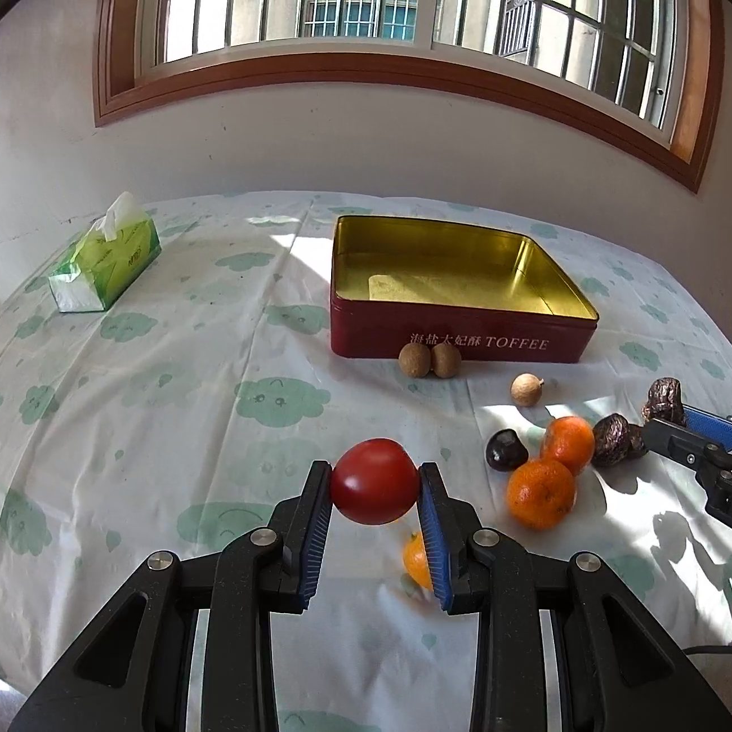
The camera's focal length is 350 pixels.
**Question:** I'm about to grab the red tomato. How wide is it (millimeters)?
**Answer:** 29mm

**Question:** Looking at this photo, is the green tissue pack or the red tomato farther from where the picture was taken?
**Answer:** The green tissue pack

